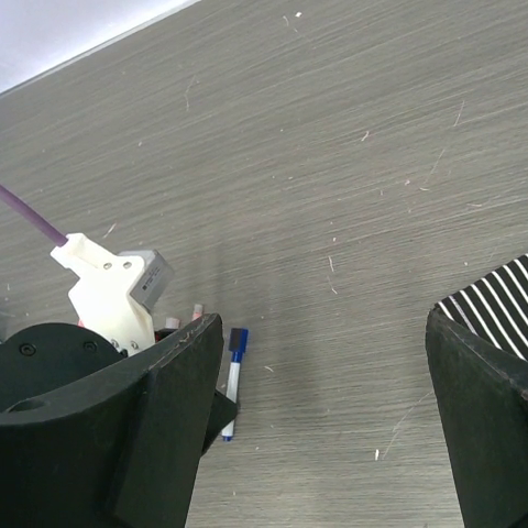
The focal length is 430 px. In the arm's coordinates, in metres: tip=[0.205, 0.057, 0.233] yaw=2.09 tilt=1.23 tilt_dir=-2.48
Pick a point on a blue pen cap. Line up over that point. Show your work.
Blue pen cap: pixel (238, 334)
Where the gripper would land: (428, 375)
Offset right in the image ≈ -0.179 m
Offset up in the image ≈ 0.045 m
Image right, in the arm's axes = (cos(yaw), sin(yaw)) = (cos(2.09), sin(2.09)) = (-0.496, 0.868)
Image up, in the arm's axes = (-sin(yaw), cos(yaw)) = (-0.868, -0.496)
Move = offset right × image right + offset up × image up = -0.179 × (-0.496, 0.868) + 0.045 × (-0.868, -0.496) = (0.050, -0.178) m
Goal = tip + move = (0.205, 0.057) + (0.050, -0.178) = (0.255, -0.121) m
Length of the move = √(0.050² + (-0.178)²) = 0.185 m
Lined up to begin with (within 0.02 m)? 0.185 ≥ 0.02, so no
